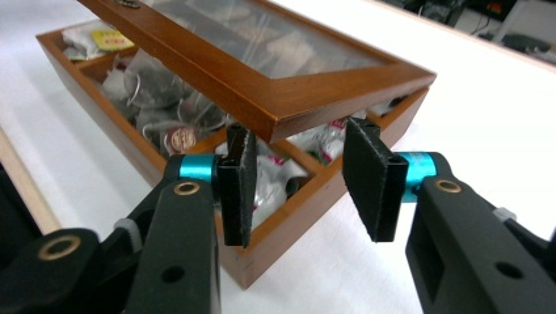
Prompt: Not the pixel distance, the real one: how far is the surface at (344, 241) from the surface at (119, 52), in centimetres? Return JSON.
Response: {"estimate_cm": 22}

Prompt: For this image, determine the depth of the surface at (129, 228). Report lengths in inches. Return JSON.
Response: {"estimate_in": 3}

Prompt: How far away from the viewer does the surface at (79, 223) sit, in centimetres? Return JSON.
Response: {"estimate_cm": 18}

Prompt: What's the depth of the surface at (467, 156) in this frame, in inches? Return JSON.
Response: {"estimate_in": 10}

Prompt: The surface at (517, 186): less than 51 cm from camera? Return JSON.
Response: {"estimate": true}

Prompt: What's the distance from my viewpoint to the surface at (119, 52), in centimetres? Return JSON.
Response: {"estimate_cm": 22}

